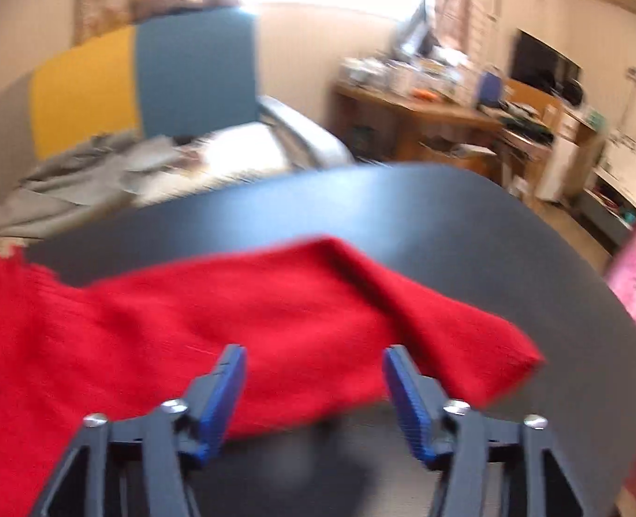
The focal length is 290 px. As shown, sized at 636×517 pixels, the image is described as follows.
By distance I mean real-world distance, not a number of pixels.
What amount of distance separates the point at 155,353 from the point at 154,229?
199 mm

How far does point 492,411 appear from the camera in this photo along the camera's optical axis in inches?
5.46

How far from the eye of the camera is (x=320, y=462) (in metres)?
0.127

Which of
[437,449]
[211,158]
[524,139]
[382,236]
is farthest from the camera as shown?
[524,139]

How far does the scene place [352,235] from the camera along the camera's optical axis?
0.270 m

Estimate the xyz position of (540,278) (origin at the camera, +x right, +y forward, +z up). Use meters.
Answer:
(0.219, 0.220, -0.016)

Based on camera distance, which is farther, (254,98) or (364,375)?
(254,98)

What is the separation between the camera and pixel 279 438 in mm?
136

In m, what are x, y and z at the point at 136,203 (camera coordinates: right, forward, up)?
(-0.396, 0.530, 0.124)

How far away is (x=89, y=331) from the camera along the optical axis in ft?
0.530

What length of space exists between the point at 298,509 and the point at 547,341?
0.217m

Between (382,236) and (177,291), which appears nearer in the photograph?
(177,291)

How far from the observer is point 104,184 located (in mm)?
557

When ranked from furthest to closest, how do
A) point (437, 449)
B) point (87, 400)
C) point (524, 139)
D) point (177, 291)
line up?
point (524, 139) > point (177, 291) > point (87, 400) > point (437, 449)

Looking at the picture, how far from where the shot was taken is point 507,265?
0.234 meters

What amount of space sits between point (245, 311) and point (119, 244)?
0.221 metres

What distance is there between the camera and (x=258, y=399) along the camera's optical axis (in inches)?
5.68

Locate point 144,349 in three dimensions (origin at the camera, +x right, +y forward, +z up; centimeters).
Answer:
(-11.2, 15.4, -5.7)

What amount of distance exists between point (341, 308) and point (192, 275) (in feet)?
0.377

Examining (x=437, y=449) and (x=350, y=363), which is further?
(x=350, y=363)

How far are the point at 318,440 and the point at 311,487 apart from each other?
0.029 metres

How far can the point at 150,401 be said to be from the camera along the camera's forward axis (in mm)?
132

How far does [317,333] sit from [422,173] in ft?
0.951
